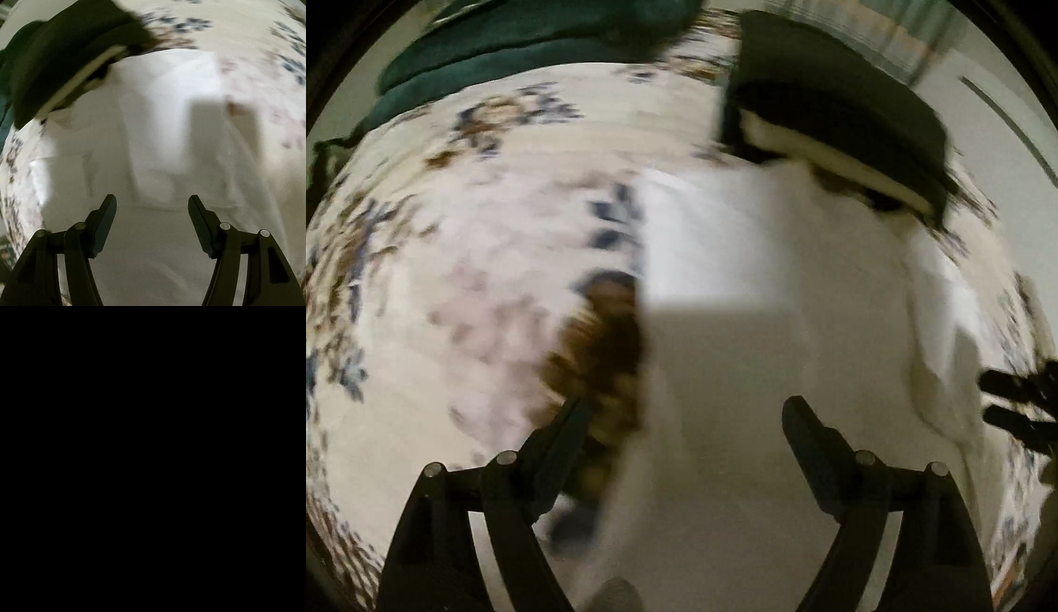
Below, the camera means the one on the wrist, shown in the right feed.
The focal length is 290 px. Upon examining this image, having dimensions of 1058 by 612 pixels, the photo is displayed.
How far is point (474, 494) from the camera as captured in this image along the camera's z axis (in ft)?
0.17

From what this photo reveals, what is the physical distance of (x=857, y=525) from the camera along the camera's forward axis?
45 mm

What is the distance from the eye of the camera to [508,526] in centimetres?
4.3

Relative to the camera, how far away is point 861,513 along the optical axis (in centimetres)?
4.8
